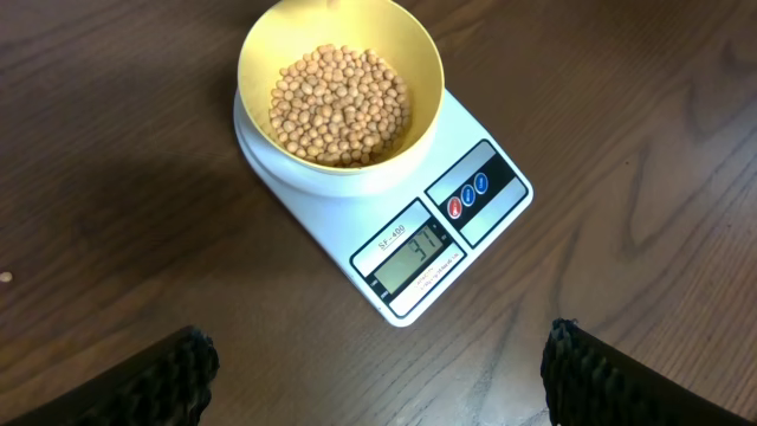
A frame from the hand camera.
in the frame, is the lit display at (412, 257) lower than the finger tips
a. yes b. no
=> b
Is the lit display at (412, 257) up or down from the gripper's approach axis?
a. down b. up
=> a
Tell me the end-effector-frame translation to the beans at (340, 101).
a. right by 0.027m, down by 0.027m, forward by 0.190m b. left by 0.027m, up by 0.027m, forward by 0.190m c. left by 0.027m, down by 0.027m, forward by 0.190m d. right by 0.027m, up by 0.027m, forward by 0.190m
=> b
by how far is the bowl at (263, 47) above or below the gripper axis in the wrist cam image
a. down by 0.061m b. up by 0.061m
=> b
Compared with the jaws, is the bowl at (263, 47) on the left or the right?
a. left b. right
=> a
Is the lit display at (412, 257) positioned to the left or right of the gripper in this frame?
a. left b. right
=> b
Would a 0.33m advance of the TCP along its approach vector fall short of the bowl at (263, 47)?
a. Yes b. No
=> b
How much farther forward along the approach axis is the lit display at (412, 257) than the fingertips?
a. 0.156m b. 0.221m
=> a
